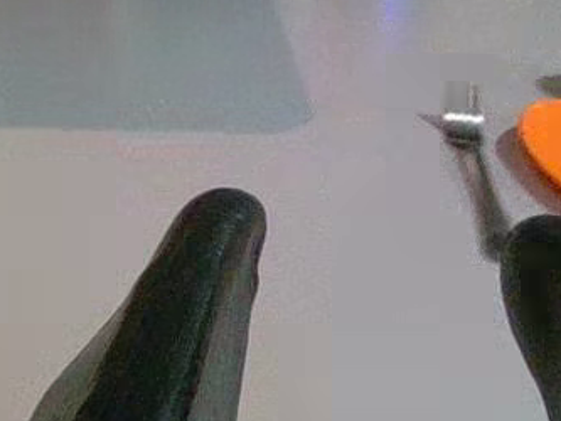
How far from the camera would you say the fork at (x=475, y=164) is in meters? Answer: It's about 0.405 m away.
What distance is the point at (x=233, y=334) from the camera at in meters? Answer: Somewhere near 0.085 m.
depth from camera for the point at (x=164, y=155)
Use meters. Answer: The depth is 0.394 m.
What's the distance to the point at (x=408, y=143) from the camera position in meters? Answer: Approximately 0.424 m.
Distance from the fork at (x=475, y=164) to the point at (x=302, y=63) in meters? Answer: Close to 0.202 m.
how far away is the point at (x=538, y=167) from the camera in this shot
Use meters. Answer: 0.402 m, roughly.
Judging by depth only, is the point at (x=550, y=265) nearer to the viewer than the point at (x=538, y=196)? Answer: yep
From the viewpoint of this shot, is the point at (x=302, y=63) under 1 m away? Answer: yep
